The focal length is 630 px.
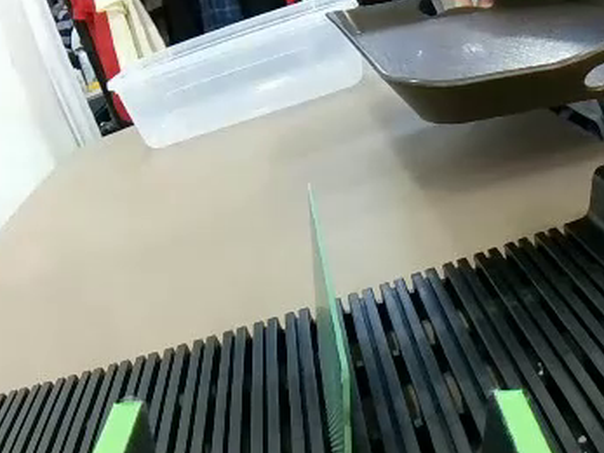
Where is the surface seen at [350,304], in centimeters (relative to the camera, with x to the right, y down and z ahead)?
(2.3, 3.6, 29.3)

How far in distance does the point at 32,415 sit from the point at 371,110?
0.467 m

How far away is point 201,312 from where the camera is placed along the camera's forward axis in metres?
0.374

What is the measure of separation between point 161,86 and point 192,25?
50.95 inches

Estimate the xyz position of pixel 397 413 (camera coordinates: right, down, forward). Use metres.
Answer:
(0.034, 0.067, 0.216)

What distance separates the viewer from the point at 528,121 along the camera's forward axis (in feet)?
1.606

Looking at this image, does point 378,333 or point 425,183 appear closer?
point 378,333

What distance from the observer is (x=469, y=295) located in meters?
0.269

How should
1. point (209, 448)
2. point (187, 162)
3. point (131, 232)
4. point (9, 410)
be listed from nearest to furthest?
point (209, 448) → point (9, 410) → point (131, 232) → point (187, 162)

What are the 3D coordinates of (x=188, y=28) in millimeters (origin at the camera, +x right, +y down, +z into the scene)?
(-362, -631, 1926)

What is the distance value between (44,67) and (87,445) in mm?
2070

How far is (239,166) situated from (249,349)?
1.137ft

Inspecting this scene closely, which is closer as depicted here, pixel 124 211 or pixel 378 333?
pixel 378 333

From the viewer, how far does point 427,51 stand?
517mm

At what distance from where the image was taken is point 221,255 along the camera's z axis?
440mm

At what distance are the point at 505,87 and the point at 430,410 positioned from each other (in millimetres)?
192

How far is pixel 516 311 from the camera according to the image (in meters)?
0.248

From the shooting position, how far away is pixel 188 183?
621 millimetres

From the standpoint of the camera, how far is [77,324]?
41.1 cm

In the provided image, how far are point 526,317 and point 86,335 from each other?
279mm

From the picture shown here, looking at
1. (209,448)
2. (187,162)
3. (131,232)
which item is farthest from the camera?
(187,162)

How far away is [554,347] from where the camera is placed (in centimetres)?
22.1

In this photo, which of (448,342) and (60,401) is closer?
(448,342)
